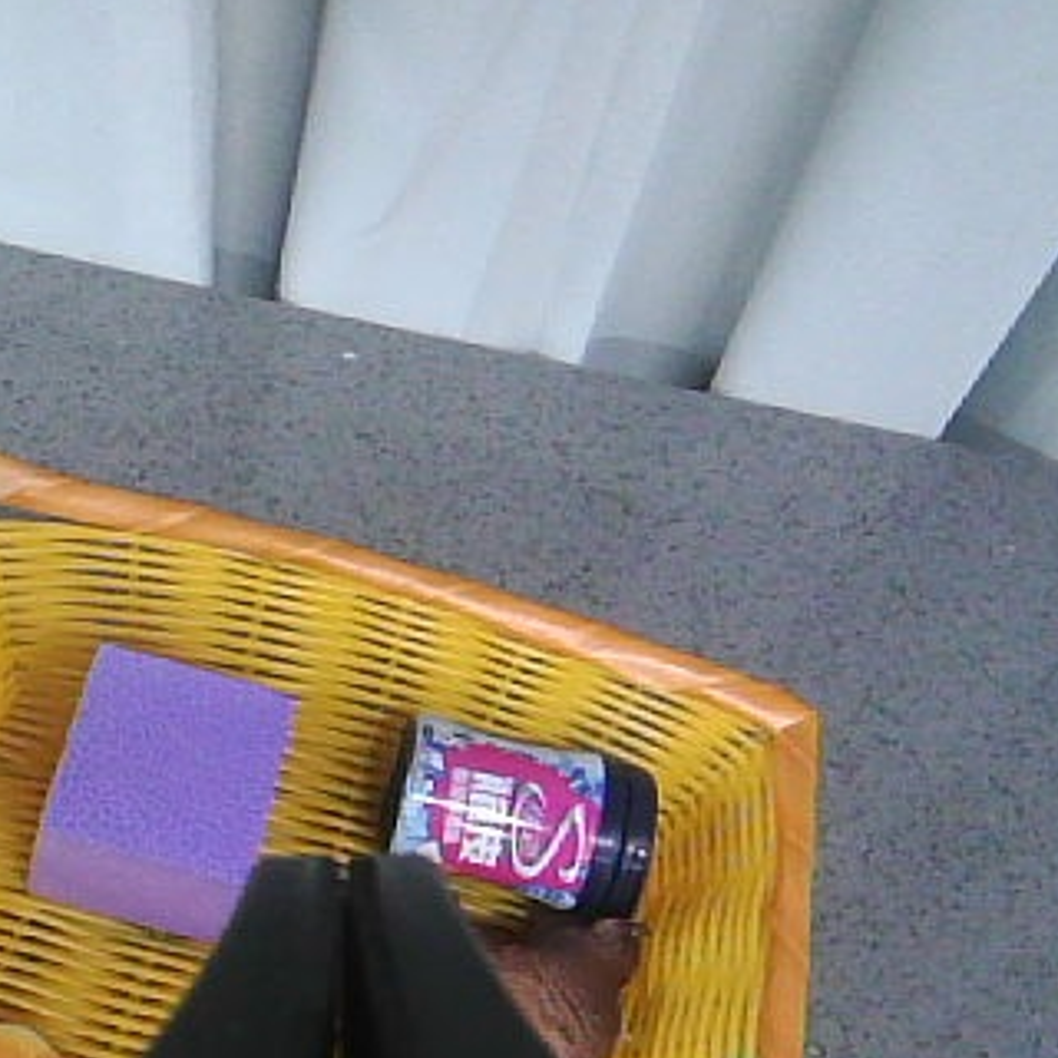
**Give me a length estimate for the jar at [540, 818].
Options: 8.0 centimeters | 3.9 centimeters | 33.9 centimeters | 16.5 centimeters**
8.0 centimeters

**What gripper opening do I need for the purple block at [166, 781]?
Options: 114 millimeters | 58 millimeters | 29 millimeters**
58 millimeters

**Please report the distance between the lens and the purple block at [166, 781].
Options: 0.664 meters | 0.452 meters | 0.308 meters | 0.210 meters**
0.452 meters

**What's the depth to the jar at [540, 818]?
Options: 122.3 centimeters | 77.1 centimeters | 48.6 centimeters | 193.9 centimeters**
48.6 centimeters

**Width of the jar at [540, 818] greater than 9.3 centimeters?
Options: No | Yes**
No

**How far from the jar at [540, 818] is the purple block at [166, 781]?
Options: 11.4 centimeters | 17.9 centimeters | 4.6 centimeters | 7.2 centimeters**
11.4 centimeters

